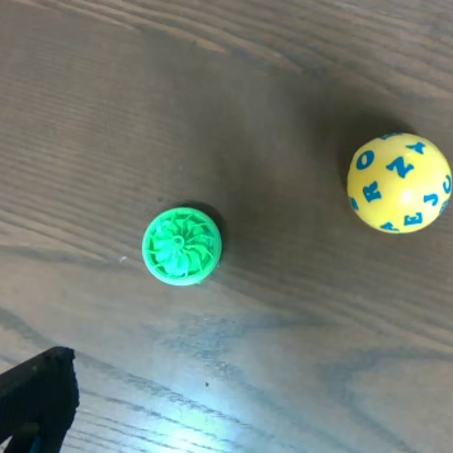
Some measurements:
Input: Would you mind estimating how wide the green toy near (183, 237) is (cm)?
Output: 5 centimeters.
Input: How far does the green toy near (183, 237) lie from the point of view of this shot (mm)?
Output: 269 millimeters.
